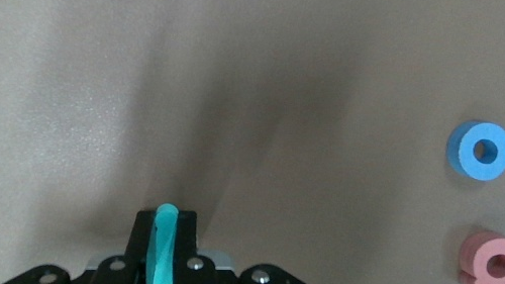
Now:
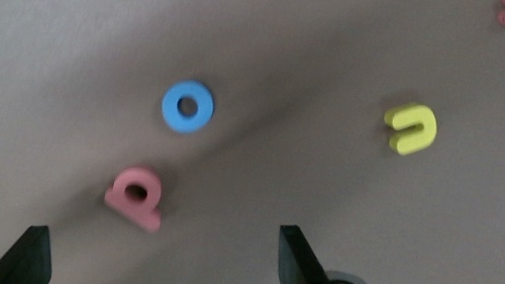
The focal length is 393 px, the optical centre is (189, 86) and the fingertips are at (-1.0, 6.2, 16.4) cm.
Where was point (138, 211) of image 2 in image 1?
out of view
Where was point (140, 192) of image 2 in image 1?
[502, 263]
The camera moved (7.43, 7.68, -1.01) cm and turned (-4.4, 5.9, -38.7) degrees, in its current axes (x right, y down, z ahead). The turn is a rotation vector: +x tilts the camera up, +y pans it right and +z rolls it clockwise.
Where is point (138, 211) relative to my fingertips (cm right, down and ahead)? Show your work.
Match in image 1: out of view, so can't triangulate
Estimated depth ≈ 19.8 cm
Right of the camera = (x - centre x) * depth / focal length = (138 - 189) * 19.8 / 393 = -2.6 cm
Down from the camera = (y - centre y) * depth / focal length = (211 - 86) * 19.8 / 393 = 6.3 cm
Offset = (right, down, depth) - fingertips = (-2.6, 6.3, 19.8) - (-1.0, 6.2, 16.4) = (-1.6, 0.1, 3.4) cm
Between the fingers? no
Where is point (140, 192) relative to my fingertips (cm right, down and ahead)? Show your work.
Match in image 1: (502, 263)
Lens distortion: small
With the camera's turn undone = (502, 263) rotated by (4.4, -5.9, 38.7) degrees = (283, 349)
Disparity in y = 349 - 192 = 157 px
Pixels from centre = 349 - 86 = 263 px
Depth = (focal length * move down - pixels from centre * move ahead) / disparity = (393 * 7.68 - 263 * (-1.01)) / 157 = (3018.24 - (-265.63)) / 157 = 3283.87 / 157 = 20.9 cm
Right of the camera = (x - centre x) * depth / focal length = (140 - 189) * 20.9 / 393 = -2.6 cm
Down from the camera = (y - centre y) * depth / focal length = (192 - 86) * 20.9 / 393 = 5.6 cm
Offset = (right, down, depth) - fingertips = (-2.6, 5.6, 20.9) - (-1.0, 6.2, 16.4) = (-1.6, -0.6, 4.5) cm
Between the fingers? no
